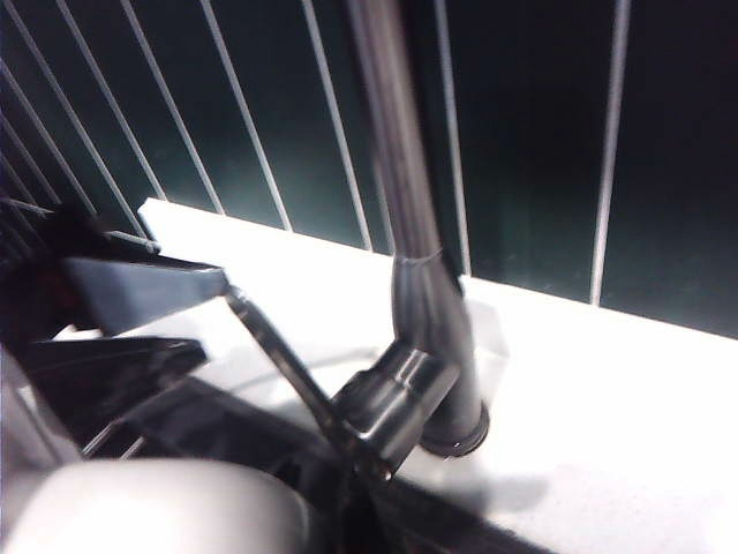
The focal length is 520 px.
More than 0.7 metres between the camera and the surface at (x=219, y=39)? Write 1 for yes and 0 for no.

0

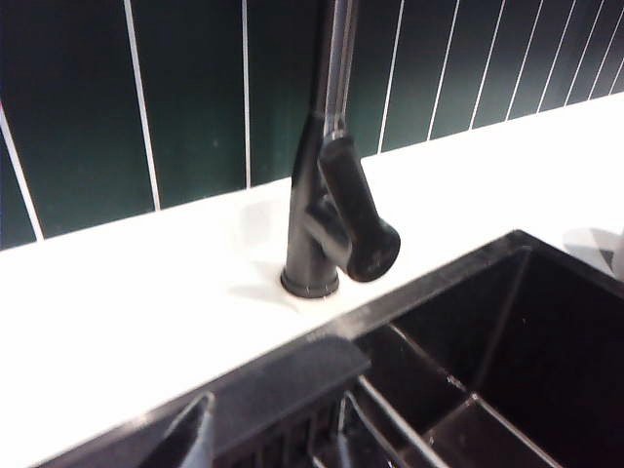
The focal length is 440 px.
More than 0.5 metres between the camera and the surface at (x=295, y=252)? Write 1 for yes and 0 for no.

0

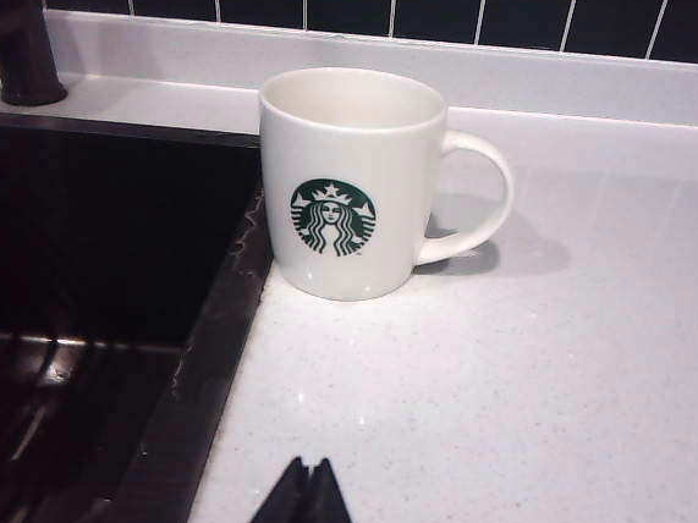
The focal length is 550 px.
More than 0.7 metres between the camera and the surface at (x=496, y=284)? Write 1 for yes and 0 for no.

0

